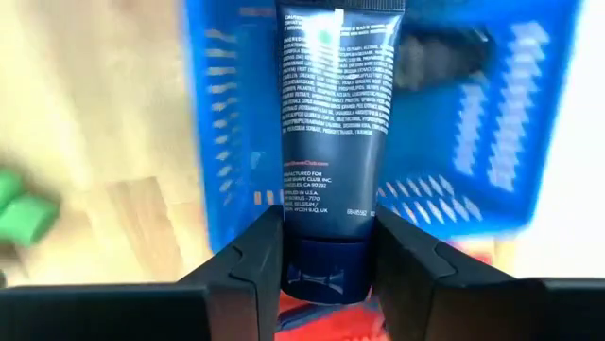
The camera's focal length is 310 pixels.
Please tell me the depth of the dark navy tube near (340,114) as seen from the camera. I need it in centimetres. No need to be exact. 8cm.
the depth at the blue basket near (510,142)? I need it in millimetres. 153mm.
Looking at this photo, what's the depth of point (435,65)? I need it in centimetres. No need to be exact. 16cm.
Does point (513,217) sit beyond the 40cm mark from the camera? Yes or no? No.
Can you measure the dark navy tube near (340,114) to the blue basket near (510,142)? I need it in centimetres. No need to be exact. 12cm.
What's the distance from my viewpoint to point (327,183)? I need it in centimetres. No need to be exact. 8cm.
